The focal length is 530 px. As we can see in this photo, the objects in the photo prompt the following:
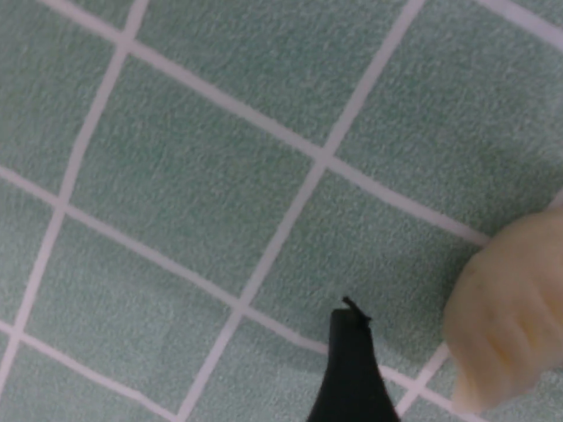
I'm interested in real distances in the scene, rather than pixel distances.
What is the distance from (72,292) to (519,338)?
102 mm

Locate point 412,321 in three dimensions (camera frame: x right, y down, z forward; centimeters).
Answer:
(3.0, 2.5, 12.2)

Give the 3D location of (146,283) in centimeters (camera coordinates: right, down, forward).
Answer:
(-3.3, 1.8, 12.8)

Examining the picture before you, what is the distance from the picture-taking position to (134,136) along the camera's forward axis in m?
0.116

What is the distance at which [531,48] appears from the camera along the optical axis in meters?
0.102

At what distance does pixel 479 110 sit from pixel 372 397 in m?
0.060

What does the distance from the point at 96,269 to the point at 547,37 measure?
10.9 cm

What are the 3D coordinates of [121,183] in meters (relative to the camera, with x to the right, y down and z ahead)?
(-0.037, -0.006, 0.120)

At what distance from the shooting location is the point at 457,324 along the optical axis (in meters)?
0.112

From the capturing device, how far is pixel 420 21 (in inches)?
4.05

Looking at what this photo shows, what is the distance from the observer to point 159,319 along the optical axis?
13.0 centimetres

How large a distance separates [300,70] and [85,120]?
0.049 metres

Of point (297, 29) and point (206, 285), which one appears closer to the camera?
point (297, 29)

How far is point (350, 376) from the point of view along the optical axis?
0.292ft

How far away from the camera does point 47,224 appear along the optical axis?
0.126 meters

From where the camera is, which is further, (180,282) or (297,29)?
(180,282)

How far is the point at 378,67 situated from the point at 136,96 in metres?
0.051

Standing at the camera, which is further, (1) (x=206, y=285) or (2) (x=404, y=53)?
(1) (x=206, y=285)

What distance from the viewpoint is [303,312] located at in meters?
0.125

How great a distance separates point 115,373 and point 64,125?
64mm

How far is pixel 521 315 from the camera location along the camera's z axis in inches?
4.09
